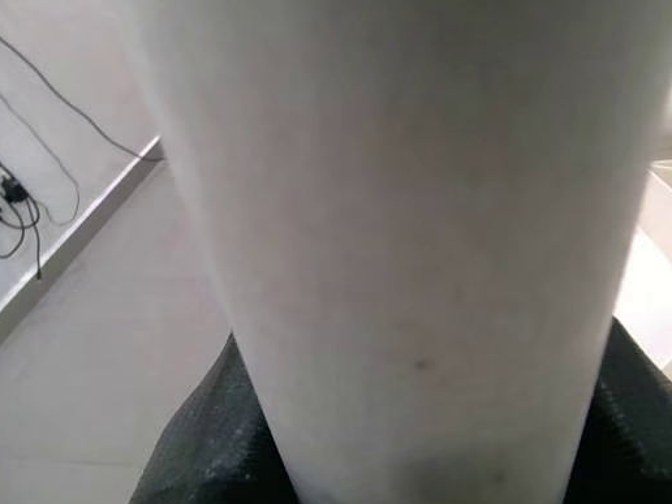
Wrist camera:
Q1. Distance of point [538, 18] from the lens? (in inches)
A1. 1.6 inches

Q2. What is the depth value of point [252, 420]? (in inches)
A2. 2.4 inches

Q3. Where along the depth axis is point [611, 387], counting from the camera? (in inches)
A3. 2.4 inches

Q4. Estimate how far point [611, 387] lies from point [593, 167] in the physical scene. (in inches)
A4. 1.2 inches

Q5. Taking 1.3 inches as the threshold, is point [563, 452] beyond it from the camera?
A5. Yep

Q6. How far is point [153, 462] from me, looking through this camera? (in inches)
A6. 2.5 inches

